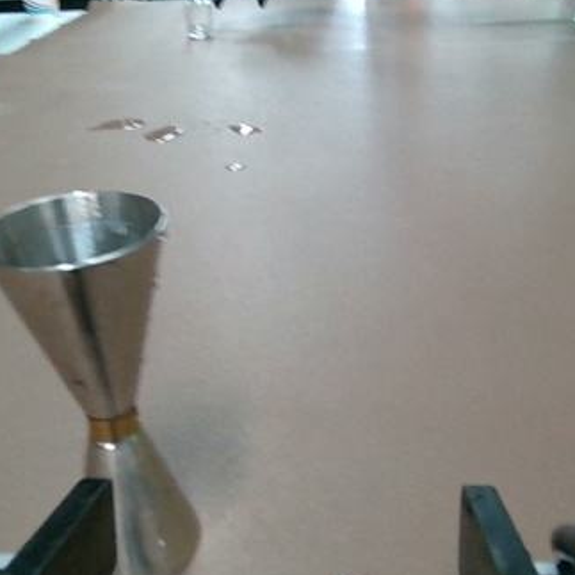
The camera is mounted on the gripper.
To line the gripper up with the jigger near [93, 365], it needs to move 5 cm to the left.
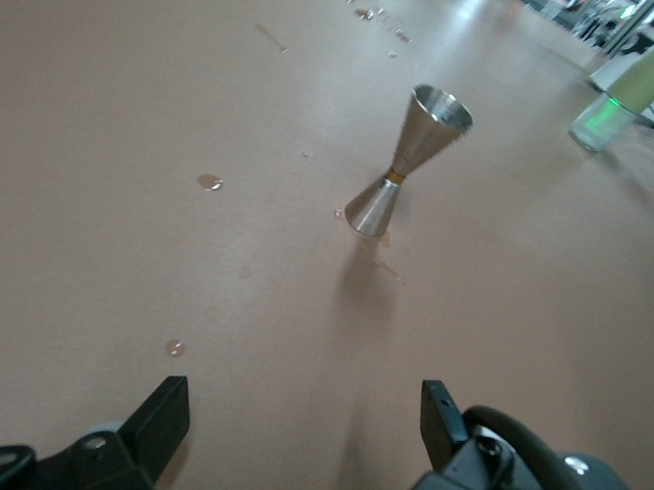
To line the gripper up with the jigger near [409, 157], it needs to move 7 cm to the right.
